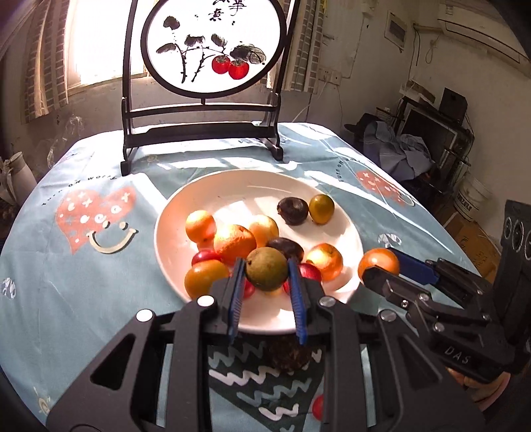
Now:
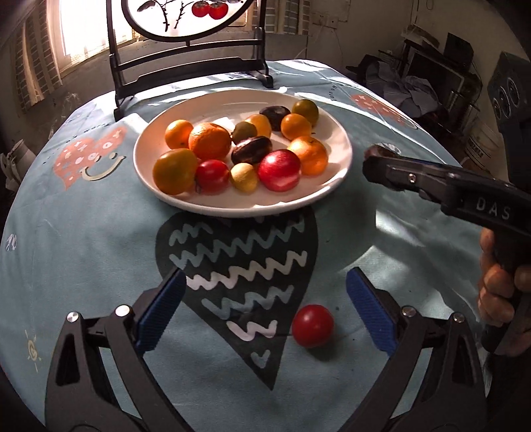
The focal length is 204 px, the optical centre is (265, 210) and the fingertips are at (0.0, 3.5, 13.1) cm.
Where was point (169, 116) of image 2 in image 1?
[186, 194]
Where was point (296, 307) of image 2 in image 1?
[313, 394]
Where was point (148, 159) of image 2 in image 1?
[169, 249]
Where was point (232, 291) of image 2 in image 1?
[262, 385]
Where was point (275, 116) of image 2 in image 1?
[294, 211]
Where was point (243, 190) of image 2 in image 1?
[267, 294]
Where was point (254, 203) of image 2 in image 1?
[278, 308]
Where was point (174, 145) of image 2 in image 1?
[197, 240]
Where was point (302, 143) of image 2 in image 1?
[323, 253]
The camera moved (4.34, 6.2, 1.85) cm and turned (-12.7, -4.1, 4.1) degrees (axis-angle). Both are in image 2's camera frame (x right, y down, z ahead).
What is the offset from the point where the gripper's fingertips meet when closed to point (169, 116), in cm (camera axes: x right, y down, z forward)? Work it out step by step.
Match in image 1: (186, 194)
Lens distortion: too large to triangulate
Depth by eye ≈ 24.8 cm
Right of the camera ≈ -13.9 cm
Down from the camera ≈ -13.6 cm
From the fingertips = (right, down, depth) − fingertips = (-13.9, -13.6, 24.8) − (0.0, 3.5, 13.1) = (-13.9, -17.1, 11.7) cm
If I closed now, would that point be between the fingertips? no
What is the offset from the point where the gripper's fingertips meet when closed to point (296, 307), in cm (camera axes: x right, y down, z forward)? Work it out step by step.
Match in image 1: (313, 394)
Lens distortion: too large to triangulate
Depth by eye ≈ 14.0 cm
Right of the camera ≈ 2.3 cm
Down from the camera ≈ 7.3 cm
From the fingertips = (right, down, depth) − fingertips = (2.3, 7.3, 14.0) − (0.0, 3.5, 13.1) = (2.3, 3.8, 0.9) cm
If I closed now, would that point be between the fingertips? no
